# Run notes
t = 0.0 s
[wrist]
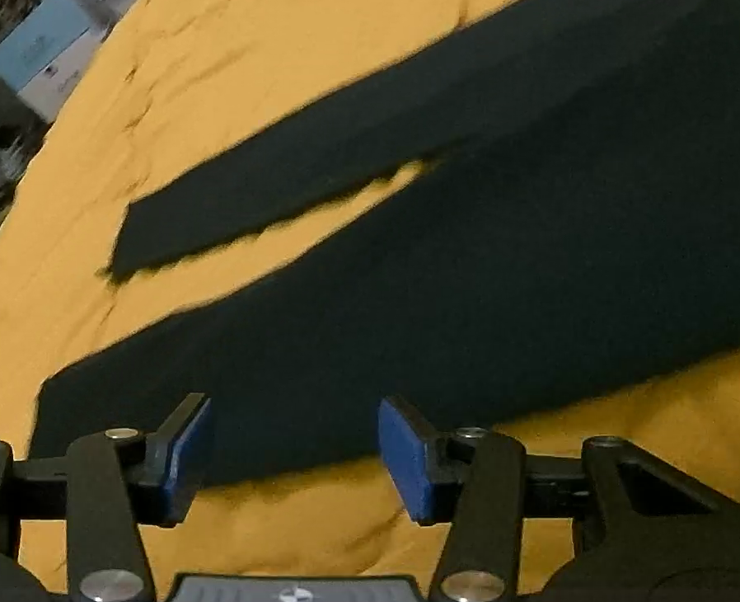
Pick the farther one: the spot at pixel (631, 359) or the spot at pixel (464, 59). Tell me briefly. The spot at pixel (464, 59), it's more distant.
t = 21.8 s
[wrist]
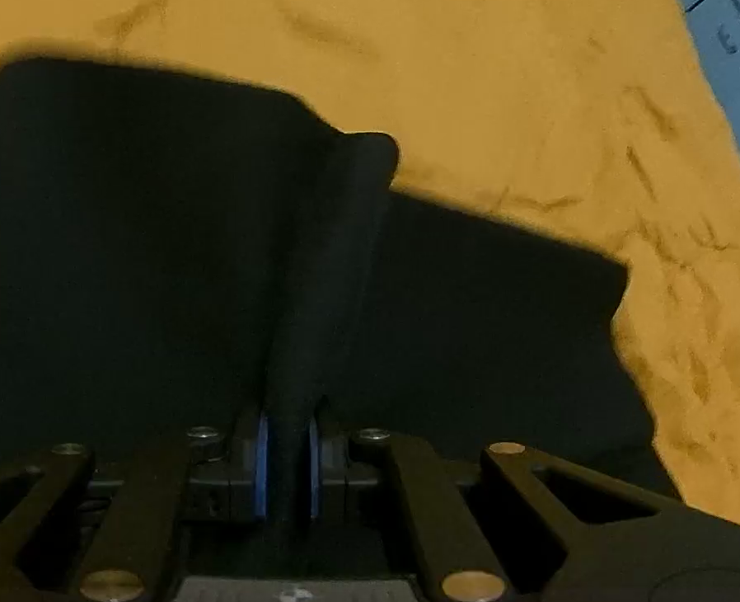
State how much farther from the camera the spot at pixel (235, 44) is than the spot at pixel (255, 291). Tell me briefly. 7.7 cm behind.
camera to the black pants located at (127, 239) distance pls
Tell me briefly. About 18.1 cm.
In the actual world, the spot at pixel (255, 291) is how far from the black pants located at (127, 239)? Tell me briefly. roughly 4.4 cm
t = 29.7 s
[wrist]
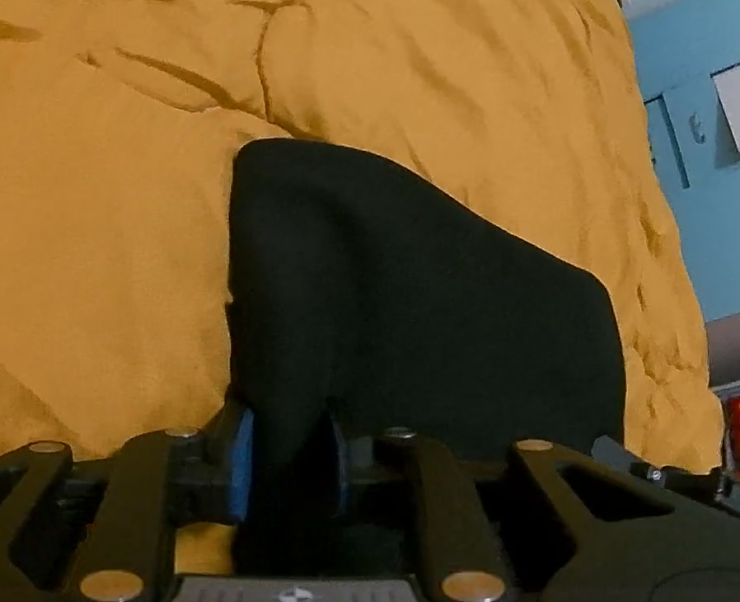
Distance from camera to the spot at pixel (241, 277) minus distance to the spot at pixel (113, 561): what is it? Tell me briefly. Roughly 9.5 cm farther from the camera.
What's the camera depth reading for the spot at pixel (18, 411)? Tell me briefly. Depth: 10.5 cm.
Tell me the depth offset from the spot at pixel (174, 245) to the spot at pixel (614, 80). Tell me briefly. 54.7 cm farther.
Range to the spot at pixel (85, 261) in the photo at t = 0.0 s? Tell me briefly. 48.4 cm from the camera.
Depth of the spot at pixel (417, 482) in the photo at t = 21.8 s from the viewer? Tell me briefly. Its depth is about 8.8 cm.
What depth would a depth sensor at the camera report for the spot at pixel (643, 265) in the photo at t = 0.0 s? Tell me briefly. The depth is 22.2 cm.
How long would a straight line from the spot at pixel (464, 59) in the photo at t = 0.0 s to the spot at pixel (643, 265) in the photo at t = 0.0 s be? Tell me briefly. Somewhere around 24.7 cm.
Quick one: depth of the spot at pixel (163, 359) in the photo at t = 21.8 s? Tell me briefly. 17.3 cm, roughly.
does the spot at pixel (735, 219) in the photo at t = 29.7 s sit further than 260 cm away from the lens no
